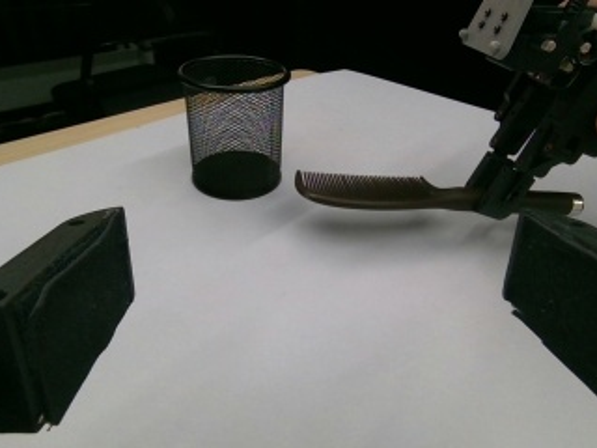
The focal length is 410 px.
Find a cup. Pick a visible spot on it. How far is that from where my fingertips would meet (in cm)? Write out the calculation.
Where the fingertips would meet: pixel (328, 231), depth ≈ 11.2 cm
Cup: pixel (234, 133), depth ≈ 31.5 cm
Ahead = object depth − fingertip depth = 31.5 − 11.2 = 20.3 cm
Right of the fingertips ≈ -5.5 cm
Down from the fingertips ≈ -7.2 cm
Total distance = √(ahead² + right² + down²) = √(20.3² + (-5.5)² + (-7.2)²) = 22.2 cm
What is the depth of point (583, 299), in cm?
7.6
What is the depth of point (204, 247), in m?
0.298
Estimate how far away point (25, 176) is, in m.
0.364
